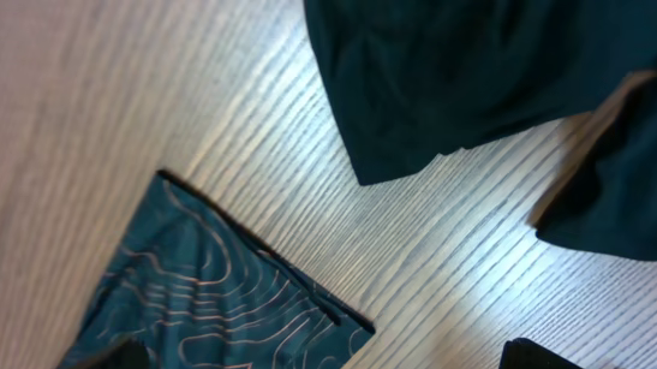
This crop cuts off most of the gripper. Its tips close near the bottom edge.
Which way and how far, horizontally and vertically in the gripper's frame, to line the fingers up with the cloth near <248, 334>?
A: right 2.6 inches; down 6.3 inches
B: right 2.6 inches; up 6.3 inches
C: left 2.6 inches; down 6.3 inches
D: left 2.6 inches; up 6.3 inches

C

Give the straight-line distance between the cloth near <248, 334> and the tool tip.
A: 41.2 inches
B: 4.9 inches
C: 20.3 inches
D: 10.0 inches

D

